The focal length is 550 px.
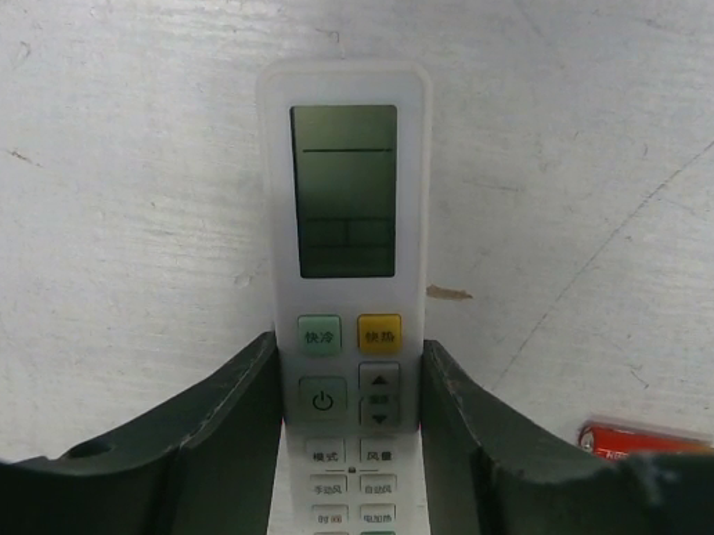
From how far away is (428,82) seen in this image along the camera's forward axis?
106 millimetres

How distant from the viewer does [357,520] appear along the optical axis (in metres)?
0.146

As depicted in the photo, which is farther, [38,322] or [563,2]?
[38,322]

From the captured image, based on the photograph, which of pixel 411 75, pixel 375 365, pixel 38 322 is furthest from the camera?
pixel 38 322

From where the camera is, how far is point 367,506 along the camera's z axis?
0.144m

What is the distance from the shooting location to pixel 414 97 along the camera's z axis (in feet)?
0.346

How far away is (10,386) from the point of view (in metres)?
0.157

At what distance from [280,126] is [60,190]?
6.5cm

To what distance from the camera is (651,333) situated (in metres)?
0.150

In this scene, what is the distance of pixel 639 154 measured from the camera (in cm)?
13.1

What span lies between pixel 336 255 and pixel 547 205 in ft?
0.187

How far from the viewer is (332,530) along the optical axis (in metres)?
0.147

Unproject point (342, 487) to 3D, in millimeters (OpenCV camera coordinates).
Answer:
(-4, 58, 141)

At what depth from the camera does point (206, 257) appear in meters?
0.142

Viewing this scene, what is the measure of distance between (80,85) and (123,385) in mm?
82

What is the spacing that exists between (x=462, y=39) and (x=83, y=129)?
0.090 metres

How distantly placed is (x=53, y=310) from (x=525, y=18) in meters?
0.139

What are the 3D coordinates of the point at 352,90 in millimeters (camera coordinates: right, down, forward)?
(-1, -34, 104)

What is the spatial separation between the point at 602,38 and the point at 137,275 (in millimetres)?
127

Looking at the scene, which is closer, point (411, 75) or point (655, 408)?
point (411, 75)

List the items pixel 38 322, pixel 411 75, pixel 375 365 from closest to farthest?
pixel 411 75
pixel 375 365
pixel 38 322

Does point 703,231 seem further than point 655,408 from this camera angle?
No

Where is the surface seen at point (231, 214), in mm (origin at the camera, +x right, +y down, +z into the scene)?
(-31, -13, 137)
